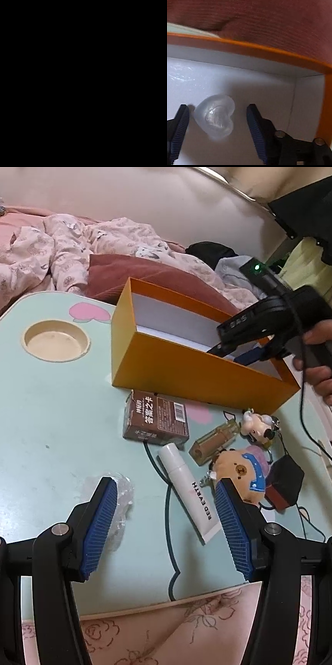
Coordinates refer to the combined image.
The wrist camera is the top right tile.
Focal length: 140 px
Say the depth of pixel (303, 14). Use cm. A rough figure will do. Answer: 11
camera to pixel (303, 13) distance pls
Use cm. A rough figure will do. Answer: 11
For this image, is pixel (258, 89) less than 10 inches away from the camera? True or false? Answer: true
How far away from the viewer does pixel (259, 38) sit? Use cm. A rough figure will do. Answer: 12
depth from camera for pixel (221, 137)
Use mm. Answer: 128
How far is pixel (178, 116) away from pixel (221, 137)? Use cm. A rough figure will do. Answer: 5
